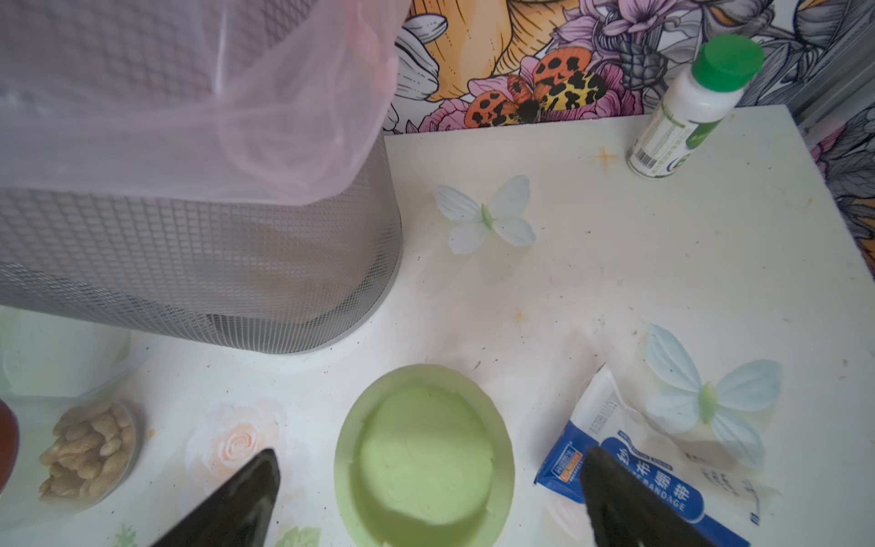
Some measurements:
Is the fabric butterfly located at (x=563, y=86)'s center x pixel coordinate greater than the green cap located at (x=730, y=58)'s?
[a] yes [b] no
b
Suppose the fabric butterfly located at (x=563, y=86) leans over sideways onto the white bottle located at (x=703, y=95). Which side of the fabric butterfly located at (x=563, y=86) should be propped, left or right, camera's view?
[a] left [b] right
b
